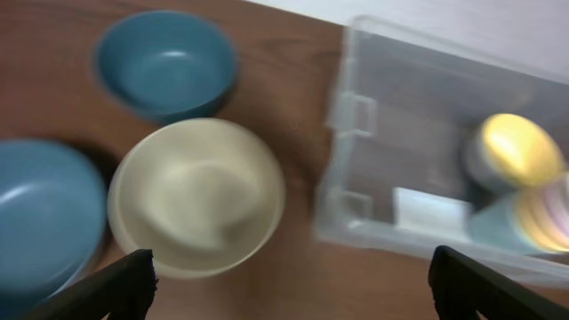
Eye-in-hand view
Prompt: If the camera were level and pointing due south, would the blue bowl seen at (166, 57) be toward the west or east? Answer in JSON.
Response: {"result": "east"}

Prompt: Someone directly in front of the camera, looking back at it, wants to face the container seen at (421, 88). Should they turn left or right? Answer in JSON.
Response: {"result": "left"}

